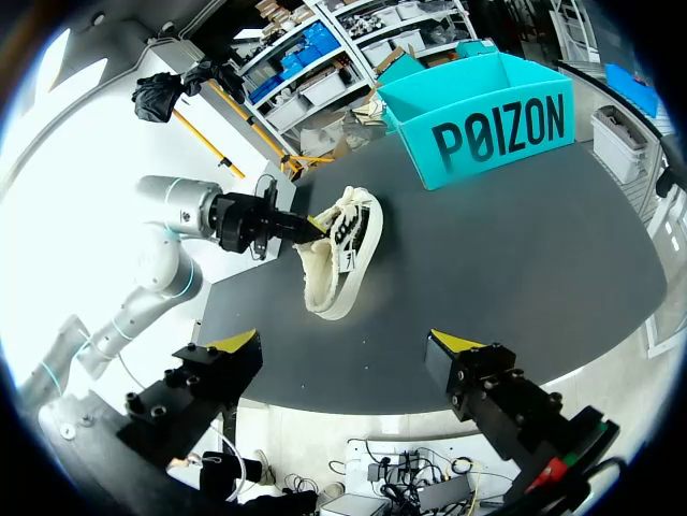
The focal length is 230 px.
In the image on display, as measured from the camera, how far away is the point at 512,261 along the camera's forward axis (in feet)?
0.845

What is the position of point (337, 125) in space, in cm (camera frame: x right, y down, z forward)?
(-7.6, -137.3, 209.5)

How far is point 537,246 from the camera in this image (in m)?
0.242

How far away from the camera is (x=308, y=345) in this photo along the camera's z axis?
1.234 ft

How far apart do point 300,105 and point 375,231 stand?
2124mm

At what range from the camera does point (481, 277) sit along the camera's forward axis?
0.276 m

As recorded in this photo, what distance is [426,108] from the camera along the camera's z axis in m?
0.491

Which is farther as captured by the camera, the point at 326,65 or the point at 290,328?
the point at 326,65

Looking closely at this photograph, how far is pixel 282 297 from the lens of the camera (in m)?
0.478

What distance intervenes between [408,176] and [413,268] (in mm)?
227

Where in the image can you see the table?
(515, 269)

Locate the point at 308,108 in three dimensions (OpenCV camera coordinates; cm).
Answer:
(-37.6, -153.3, 196.4)

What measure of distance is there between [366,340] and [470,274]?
18.3 centimetres

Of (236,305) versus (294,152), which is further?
(294,152)

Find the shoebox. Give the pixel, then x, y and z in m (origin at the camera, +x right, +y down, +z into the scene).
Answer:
[490, 123], at (0.243, -0.222, 0.272)

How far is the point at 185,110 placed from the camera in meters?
1.418

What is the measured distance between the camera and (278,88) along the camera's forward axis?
5.533 feet

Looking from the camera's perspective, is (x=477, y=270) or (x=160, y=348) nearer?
(x=477, y=270)

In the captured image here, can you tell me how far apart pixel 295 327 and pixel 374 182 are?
36.8 cm
